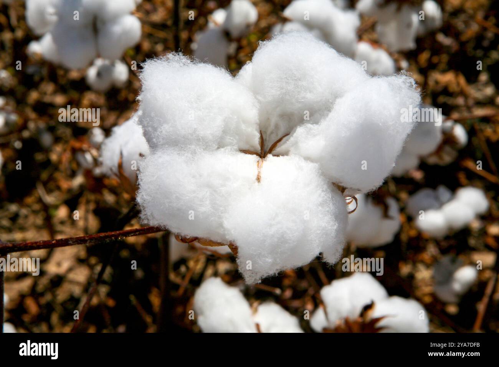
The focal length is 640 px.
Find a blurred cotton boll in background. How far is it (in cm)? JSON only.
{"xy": [367, 307], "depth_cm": 36.2}
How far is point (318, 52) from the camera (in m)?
0.24
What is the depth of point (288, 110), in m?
0.25
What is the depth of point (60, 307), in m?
0.53
